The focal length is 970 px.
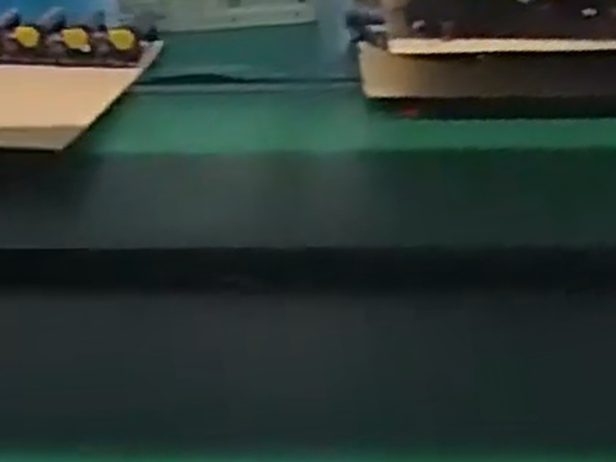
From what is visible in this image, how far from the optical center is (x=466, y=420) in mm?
791

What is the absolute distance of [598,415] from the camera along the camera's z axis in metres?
0.755

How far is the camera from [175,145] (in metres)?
0.945

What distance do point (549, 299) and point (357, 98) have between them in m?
0.282

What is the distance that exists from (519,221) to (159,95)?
1.214ft

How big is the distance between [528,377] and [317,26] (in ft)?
1.755

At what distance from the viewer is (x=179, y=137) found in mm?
947

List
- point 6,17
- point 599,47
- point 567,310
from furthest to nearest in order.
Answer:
point 6,17 → point 599,47 → point 567,310

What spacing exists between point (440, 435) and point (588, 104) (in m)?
0.352

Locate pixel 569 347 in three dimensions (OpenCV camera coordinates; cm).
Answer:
(20.5, 9.2, 76.8)

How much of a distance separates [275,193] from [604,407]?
385mm

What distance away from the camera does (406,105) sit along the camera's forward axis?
911 mm

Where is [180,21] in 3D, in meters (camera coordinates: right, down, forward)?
(-0.145, -0.239, 1.105)

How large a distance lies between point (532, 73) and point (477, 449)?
1.195 feet

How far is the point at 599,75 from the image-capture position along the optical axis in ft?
2.990

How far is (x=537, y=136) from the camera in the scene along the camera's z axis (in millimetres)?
823

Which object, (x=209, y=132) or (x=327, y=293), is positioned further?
(x=209, y=132)

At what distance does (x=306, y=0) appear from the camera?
1.114m

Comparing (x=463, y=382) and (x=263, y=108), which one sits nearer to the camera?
(x=463, y=382)

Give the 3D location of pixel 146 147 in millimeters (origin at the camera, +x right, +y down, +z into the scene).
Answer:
(-158, -81, 942)

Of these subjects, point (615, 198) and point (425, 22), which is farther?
point (425, 22)

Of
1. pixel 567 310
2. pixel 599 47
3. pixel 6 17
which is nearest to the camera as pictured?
pixel 567 310

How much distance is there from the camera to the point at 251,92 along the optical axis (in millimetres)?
958
